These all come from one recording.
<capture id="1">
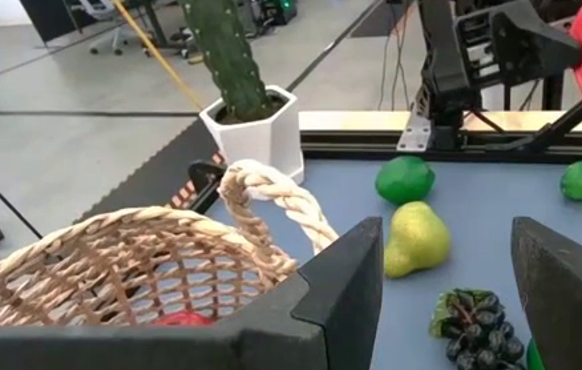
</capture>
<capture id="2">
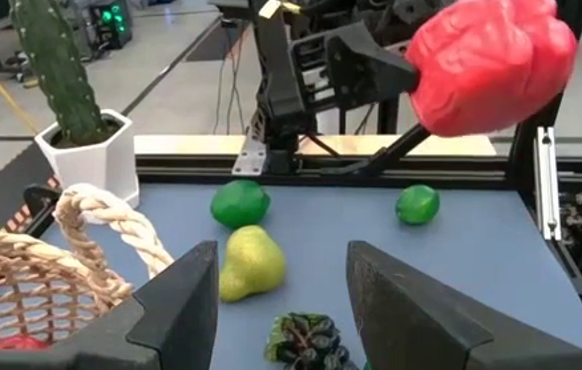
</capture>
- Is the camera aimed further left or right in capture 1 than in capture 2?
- left
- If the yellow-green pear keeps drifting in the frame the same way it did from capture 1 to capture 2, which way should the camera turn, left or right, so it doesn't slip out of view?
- left
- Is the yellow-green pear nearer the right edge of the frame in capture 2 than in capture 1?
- no
